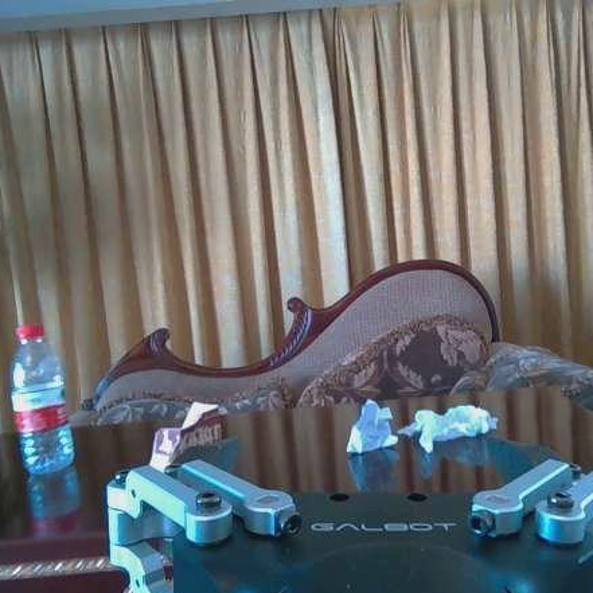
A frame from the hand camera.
the bottle at [36, 375] len: 20.4cm
the bottle at [36, 375]–the red cap at [30, 335] distance: 5.6cm
lens-to-bottle at [36, 375] distance: 71.1cm
